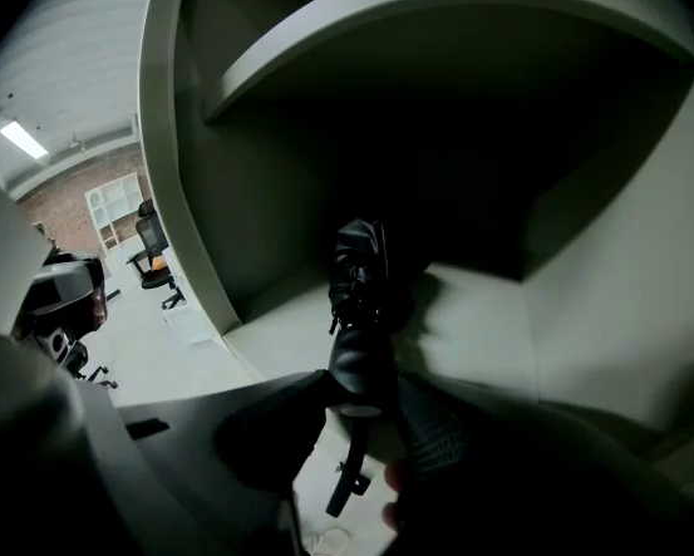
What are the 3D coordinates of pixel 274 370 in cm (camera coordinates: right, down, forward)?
(-5.8, 7.3, 13.6)

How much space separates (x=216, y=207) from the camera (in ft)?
0.517

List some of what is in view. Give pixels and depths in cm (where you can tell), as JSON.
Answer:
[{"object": "black folded umbrella", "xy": [360, 288], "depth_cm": 11.8}, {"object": "compartment floor", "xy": [483, 304], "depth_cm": 17.8}, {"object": "short strap", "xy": [347, 478]}]

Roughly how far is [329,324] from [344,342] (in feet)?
0.238

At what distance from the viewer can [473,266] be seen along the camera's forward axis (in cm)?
24.6

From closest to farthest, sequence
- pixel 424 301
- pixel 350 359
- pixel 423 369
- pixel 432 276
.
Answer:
pixel 350 359
pixel 423 369
pixel 424 301
pixel 432 276

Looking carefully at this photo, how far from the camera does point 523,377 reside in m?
0.102

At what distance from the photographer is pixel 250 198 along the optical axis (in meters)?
0.182

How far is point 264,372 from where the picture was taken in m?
0.135

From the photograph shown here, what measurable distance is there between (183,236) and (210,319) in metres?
0.077

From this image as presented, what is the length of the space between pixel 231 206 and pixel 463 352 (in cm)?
25.3

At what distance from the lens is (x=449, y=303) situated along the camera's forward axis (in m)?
0.188

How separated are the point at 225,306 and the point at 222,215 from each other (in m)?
0.089

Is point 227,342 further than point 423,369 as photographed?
Yes

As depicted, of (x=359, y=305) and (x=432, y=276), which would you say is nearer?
(x=359, y=305)

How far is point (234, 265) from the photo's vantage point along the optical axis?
19.0 cm

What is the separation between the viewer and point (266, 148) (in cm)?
17.5

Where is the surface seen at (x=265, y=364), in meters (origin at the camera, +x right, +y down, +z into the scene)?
(-0.067, 0.070, 0.141)
